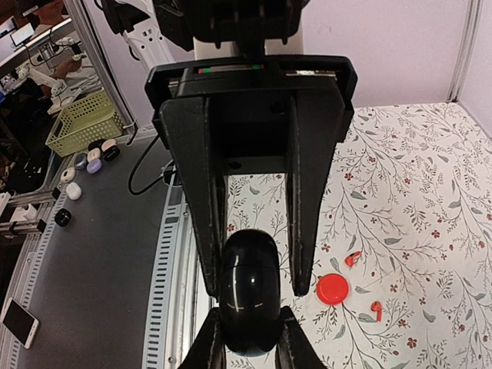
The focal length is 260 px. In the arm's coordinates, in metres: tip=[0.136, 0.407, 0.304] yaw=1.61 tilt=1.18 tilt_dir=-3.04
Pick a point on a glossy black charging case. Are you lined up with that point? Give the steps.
Glossy black charging case: pixel (247, 288)
Where the gripper would land if lowered straight down: (250, 317)
Error right in the image ≈ 0.002 m
Error up in the image ≈ 0.005 m
Image right, in the arm's axes = (cos(yaw), sin(yaw)) = (cos(1.61), sin(1.61)) = (-0.039, 0.999)
Image up, in the arm's axes = (-sin(yaw), cos(yaw)) = (-0.999, -0.039)
Move = error right × image right + error up × image up = 0.002 × (-0.039, 0.999) + 0.005 × (-0.999, -0.039) = (-0.005, 0.002) m
Goal = tip + move = (0.136, 0.407) + (-0.005, 0.002) = (0.131, 0.409) m
Distance to move = √((-0.005)² + 0.002²) = 0.005 m
Lined up (within 0.02 m)? 0.005 < 0.02, so yes
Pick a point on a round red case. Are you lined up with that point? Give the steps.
Round red case: pixel (332, 289)
Where the gripper would land if lowered straight down: (250, 317)
Error right in the image ≈ 0.078 m
Error up in the image ≈ 0.094 m
Image right, in the arm's axes = (cos(yaw), sin(yaw)) = (cos(1.61), sin(1.61)) = (-0.039, 0.999)
Image up, in the arm's axes = (-sin(yaw), cos(yaw)) = (-0.999, -0.039)
Move = error right × image right + error up × image up = 0.078 × (-0.039, 0.999) + 0.094 × (-0.999, -0.039) = (-0.097, 0.074) m
Goal = tip + move = (0.136, 0.407) + (-0.097, 0.074) = (0.039, 0.481) m
Distance to move = √((-0.097)² + 0.074²) = 0.122 m
Lined up (within 0.02 m)? 0.122 ≥ 0.02, so no
